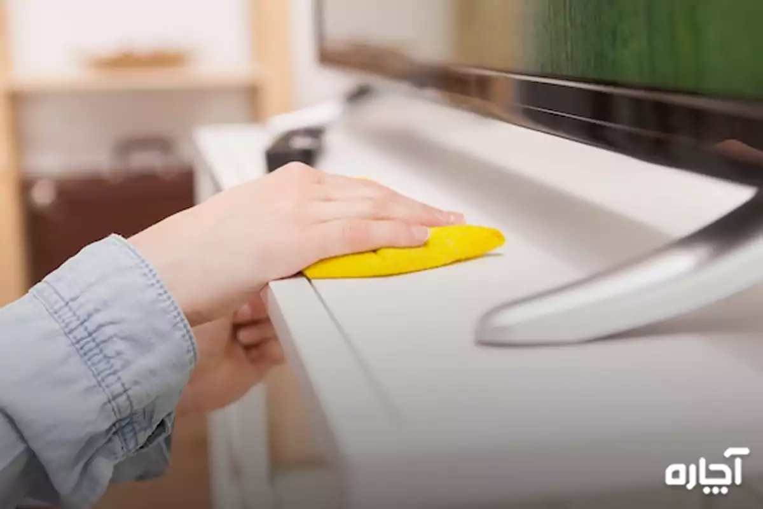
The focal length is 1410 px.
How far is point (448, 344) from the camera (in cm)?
106.8
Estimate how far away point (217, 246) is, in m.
1.254
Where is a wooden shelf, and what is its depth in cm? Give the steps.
Position in the image: (134, 80)
Edges: (6, 84), (260, 77)
Size in the image = sqrt((260 - 6)^2 + (84 - 77)^2) = 254 px
Real size ≈ 55.0 cm
Depth = focal length * real size / size in the image = 1410 * 55.0 / 254 = 305.3 cm
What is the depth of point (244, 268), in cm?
124.6
